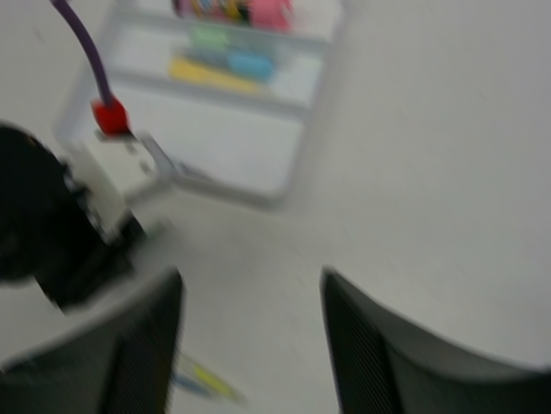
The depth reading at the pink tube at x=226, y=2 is 473 millimetres.
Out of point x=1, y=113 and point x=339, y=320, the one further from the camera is point x=1, y=113.
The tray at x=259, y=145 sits 455 millimetres from the camera.
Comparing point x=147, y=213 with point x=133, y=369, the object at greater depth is point x=147, y=213.
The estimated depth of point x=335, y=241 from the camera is 415 millimetres.
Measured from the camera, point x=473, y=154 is 429 millimetres away.
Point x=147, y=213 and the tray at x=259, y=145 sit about 138 millimetres from each other.
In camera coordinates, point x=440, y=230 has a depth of 408 millimetres.
